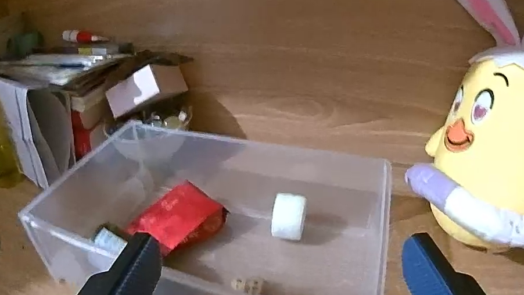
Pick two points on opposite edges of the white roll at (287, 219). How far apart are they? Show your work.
True span ≈ 4.0 cm
Edge pixels: (285, 239), (292, 194)
Span in pixels = √((292 - 285)² + (239 - 194)²) = 46 px
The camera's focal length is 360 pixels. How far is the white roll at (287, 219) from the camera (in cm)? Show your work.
Distance from the camera = focal length · true span / span in pixels = 360 · 4.0 / 46 = 31.3 cm
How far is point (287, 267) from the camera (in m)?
0.290
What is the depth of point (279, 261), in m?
0.297
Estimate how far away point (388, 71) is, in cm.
37.3
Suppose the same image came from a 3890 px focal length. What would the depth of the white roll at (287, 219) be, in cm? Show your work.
Distance from the camera = focal length · true span / span in pixels = 3890 · 4.0 / 46 = 338.3 cm
